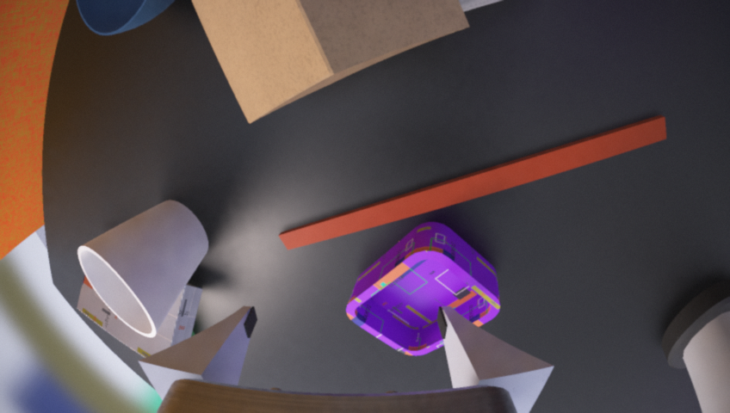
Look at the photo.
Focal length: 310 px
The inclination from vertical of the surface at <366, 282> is 0°.
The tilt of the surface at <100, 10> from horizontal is 78°.
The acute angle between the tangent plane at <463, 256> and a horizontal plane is 90°.
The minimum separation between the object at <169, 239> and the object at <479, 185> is 3 in.
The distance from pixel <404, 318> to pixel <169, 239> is 6 in.
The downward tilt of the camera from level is 57°.
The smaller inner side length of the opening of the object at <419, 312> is 2 in.
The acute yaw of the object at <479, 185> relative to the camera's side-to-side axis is 26°.
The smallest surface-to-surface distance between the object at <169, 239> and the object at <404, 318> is 4 in.
